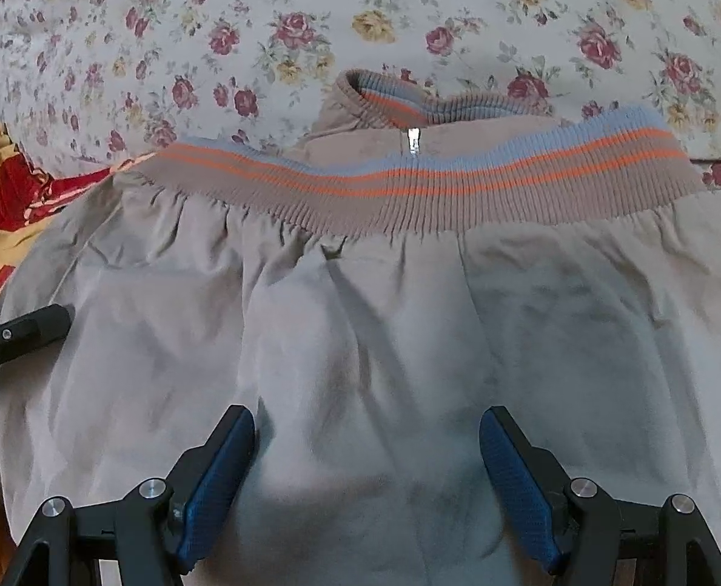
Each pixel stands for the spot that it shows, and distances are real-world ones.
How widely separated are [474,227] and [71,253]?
229 mm

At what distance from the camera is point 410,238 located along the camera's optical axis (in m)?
0.166

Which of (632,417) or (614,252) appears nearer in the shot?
(632,417)

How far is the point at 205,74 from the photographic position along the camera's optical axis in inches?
9.52

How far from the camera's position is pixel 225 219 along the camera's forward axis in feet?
0.598

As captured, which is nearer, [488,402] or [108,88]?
[488,402]

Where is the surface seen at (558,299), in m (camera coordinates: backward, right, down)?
(-0.127, 0.074, 0.002)

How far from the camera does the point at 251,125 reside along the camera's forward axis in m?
0.253

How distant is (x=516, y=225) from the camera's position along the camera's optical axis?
0.153 metres

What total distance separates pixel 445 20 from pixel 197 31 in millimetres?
194

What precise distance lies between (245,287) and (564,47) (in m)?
0.223

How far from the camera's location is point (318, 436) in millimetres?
102

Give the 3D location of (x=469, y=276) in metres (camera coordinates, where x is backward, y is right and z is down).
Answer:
(-0.146, 0.043, -0.007)

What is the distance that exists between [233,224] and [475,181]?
122 millimetres

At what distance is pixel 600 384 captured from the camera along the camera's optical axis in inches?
4.16

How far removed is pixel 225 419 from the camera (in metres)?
0.102

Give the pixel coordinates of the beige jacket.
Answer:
(407, 323)

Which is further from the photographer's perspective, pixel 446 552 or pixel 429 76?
pixel 429 76
